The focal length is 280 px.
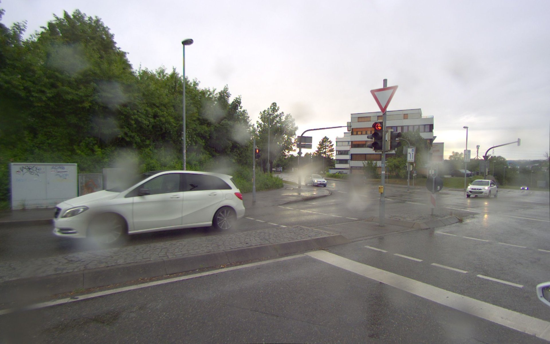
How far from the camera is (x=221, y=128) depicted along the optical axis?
862 inches

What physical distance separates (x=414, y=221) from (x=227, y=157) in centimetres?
1789

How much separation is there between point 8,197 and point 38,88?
5161 millimetres

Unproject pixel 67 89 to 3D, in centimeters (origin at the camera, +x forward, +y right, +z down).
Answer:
(1250, -929, -359)

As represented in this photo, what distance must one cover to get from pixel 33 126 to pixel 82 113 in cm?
194

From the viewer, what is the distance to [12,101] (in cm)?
1196

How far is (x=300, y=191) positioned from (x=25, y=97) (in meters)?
13.7

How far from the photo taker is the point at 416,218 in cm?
870

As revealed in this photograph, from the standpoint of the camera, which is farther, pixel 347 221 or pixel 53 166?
pixel 53 166

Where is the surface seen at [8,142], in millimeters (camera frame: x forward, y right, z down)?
(12069, -11505, -1293)

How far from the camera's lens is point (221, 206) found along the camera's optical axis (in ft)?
24.3

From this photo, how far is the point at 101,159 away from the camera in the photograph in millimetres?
13183

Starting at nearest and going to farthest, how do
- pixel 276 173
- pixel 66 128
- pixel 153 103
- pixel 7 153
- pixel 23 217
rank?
pixel 23 217 → pixel 7 153 → pixel 66 128 → pixel 153 103 → pixel 276 173

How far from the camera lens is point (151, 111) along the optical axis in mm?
16644

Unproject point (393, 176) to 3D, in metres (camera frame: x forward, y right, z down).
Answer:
(58.90, 24.33, 0.46)

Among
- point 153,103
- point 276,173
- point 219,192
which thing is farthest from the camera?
point 276,173

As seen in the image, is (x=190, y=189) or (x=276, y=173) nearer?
(x=190, y=189)

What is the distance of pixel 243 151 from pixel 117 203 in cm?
2071

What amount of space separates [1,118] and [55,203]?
4.74 metres

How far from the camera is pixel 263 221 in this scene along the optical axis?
27.2 ft

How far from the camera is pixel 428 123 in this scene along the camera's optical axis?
64.9 m

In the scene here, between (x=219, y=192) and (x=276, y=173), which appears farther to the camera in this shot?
(x=276, y=173)

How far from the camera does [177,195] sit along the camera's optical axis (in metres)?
6.70
